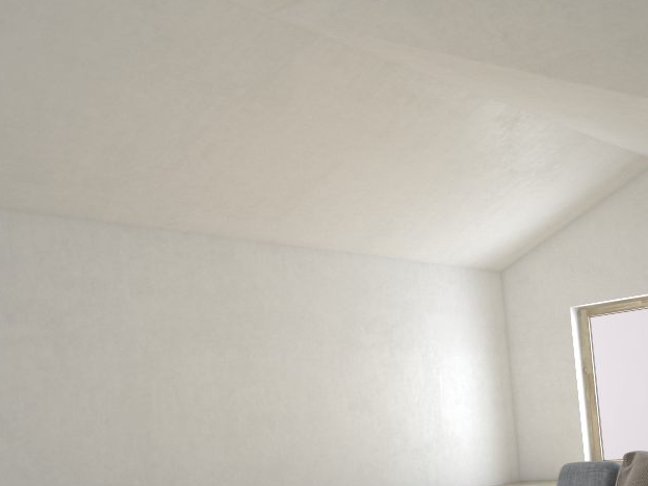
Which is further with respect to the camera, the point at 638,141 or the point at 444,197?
the point at 444,197

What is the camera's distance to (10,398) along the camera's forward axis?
7.16 metres

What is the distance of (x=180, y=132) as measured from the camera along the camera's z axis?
289 inches

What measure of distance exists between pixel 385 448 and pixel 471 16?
5.33m

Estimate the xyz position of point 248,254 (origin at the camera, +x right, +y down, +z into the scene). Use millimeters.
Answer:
(-726, 121, 9103)

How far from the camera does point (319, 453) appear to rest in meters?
9.24

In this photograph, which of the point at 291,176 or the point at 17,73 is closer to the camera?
the point at 17,73

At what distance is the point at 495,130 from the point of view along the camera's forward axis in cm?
887

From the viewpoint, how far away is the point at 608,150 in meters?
10.0

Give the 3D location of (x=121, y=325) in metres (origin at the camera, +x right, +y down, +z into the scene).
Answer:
(-1.70, 0.70, 7.95)

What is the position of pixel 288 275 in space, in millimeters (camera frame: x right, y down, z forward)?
(-351, 332, 9426)

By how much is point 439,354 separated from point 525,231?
187cm

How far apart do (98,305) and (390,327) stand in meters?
3.65

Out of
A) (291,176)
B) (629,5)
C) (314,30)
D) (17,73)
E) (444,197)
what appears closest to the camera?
(629,5)

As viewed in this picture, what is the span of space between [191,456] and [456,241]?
4.25m

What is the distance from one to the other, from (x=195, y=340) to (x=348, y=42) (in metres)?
3.10

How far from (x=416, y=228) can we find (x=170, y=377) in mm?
3352

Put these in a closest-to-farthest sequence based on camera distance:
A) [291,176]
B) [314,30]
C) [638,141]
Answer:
[314,30], [291,176], [638,141]

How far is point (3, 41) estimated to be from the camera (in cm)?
601

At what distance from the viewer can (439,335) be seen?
1097 cm

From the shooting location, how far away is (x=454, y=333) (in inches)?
440

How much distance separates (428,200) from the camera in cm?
966
